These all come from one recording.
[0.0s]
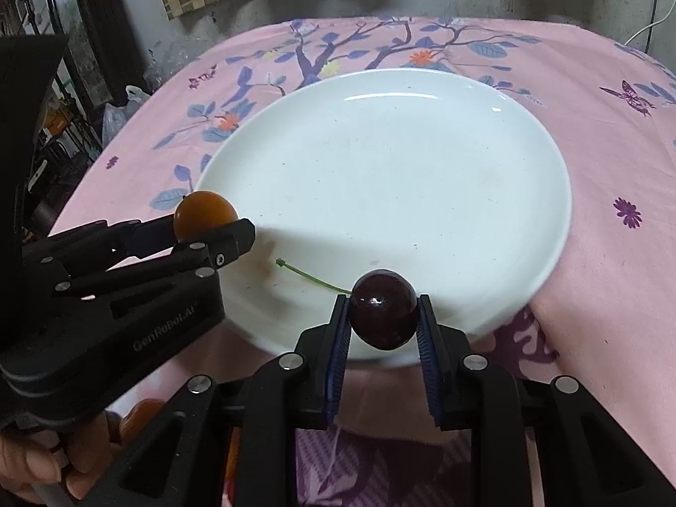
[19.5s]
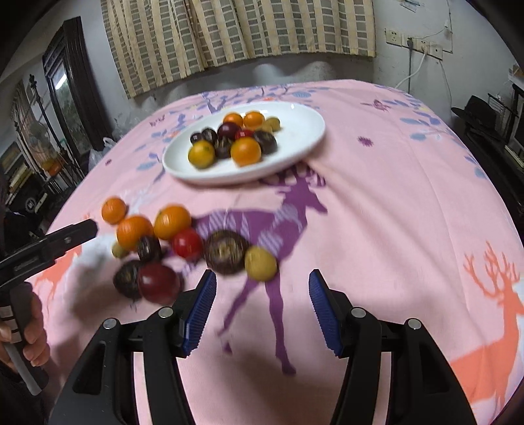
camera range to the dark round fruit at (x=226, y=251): 16 cm.
